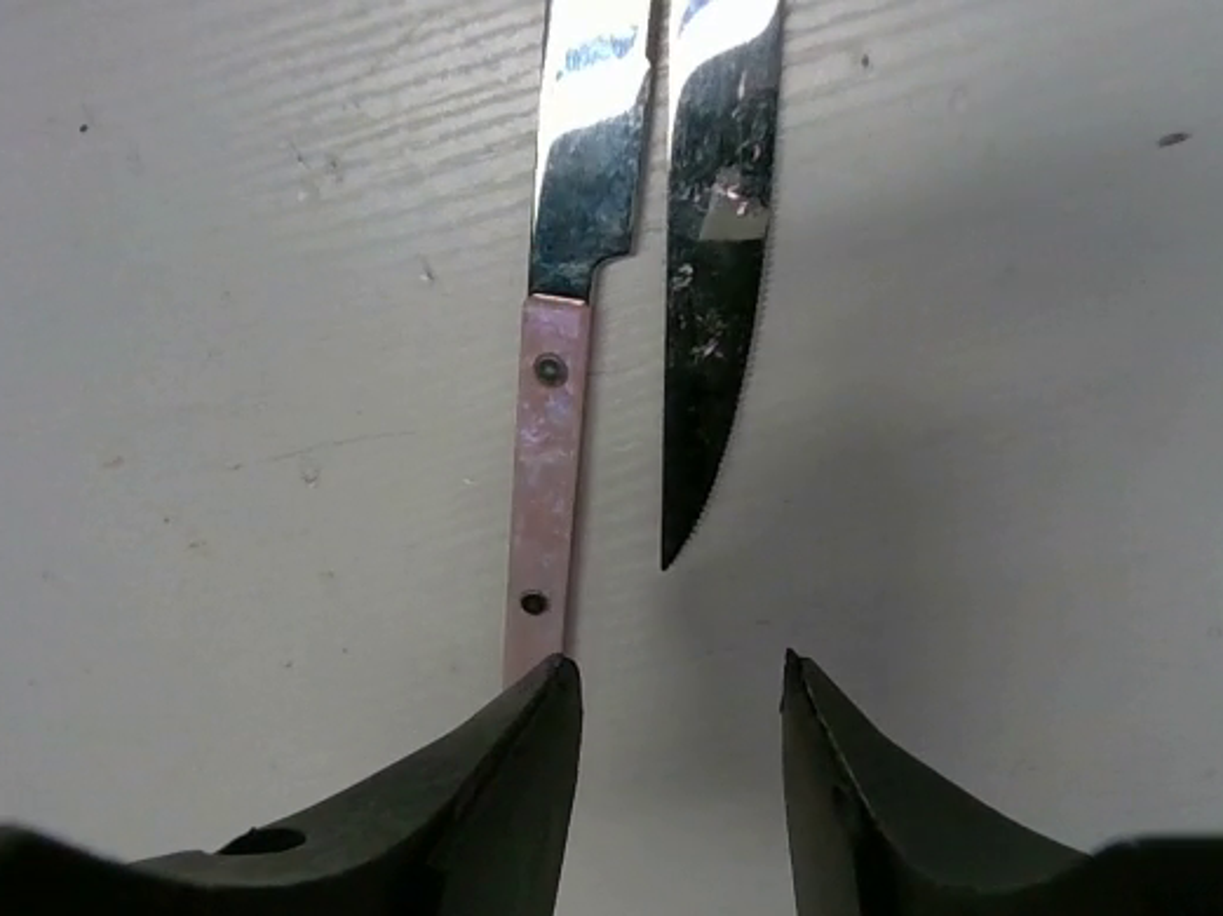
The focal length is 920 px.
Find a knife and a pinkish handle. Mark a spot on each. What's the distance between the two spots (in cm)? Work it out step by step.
Knife: at (726, 41), depth ≈ 14.6 cm
Pinkish handle: at (555, 322), depth ≈ 16.4 cm
Difference in the image plane ≈ 5.0 cm
Depth difference = 16.4 - 14.6 = 1.8 cm
Distance = √(difference in the image plane² + depth difference²) = √(5.0² + 1.8²) = 5.3 cm
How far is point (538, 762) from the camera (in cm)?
11.4
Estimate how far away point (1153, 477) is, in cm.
17.2
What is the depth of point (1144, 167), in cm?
15.1
